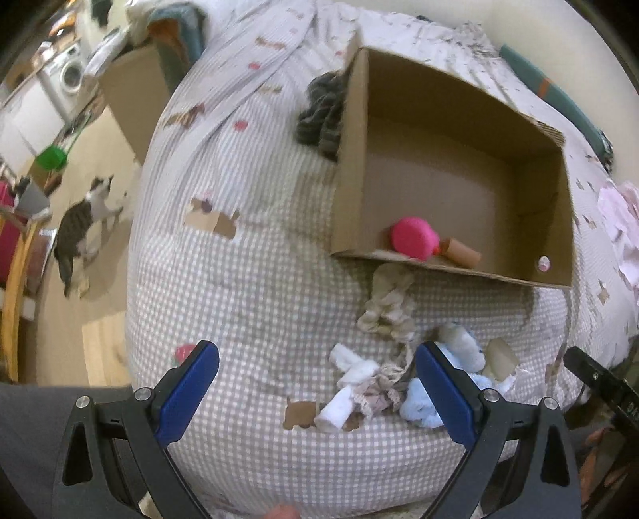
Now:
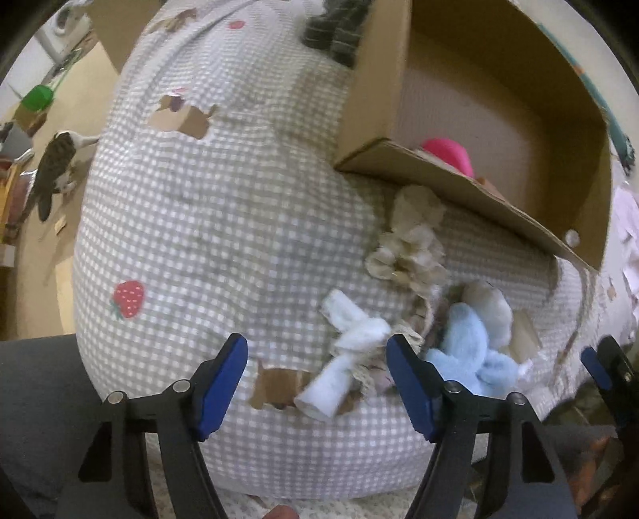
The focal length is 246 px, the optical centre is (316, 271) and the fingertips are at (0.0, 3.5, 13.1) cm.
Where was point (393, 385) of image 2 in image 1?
[388, 406]
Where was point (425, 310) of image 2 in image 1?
[406, 350]
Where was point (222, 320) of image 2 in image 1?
[260, 370]
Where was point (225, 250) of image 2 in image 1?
[259, 321]
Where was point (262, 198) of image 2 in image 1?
[281, 284]
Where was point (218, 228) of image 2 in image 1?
[252, 307]
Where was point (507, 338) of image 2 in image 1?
[480, 363]
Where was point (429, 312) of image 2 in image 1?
[408, 352]
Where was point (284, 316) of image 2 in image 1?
[304, 364]
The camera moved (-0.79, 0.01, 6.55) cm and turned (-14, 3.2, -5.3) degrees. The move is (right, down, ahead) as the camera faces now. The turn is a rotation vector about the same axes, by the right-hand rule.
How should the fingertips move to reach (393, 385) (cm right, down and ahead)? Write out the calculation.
Same point in image 1: (388, 406)
Lens distortion: too large to triangulate
Depth ≈ 14.0 cm
Right of the camera ≈ 4.9 cm
Down from the camera ≈ 7.3 cm
Offset = (right, down, depth) - fingertips = (4.9, 7.3, 14.0) - (0.0, 3.5, 13.1) = (4.9, 3.8, 0.9) cm
Would closing now pinch that exact spot? no
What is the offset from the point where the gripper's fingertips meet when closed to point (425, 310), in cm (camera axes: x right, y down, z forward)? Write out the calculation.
Same point in image 1: (406, 350)
Lens distortion: small
Corrected for the turn = (406, 350) rotated by (14, -3.2, 5.3) degrees = (382, 293)
Shift in x = 382 - 425 = -43 px
Pixels from centre = 382 - 316 = 66 px
Depth = (focal length × move right - pixels from centre × move ahead) / shift = (246 × (-0.79) - 66 × 6.55) / (-43) = (-194.34 - 432.3) / (-43) = -626.64 / (-43) = 14.6 cm
Right of the camera ≈ 7.0 cm
Down from the camera ≈ 2.5 cm
Offset = (right, down, depth) - fingertips = (7.0, 2.5, 14.6) - (0.0, 3.5, 13.1) = (7.0, -1.0, 1.5) cm
Would closing now pinch that exact spot? no
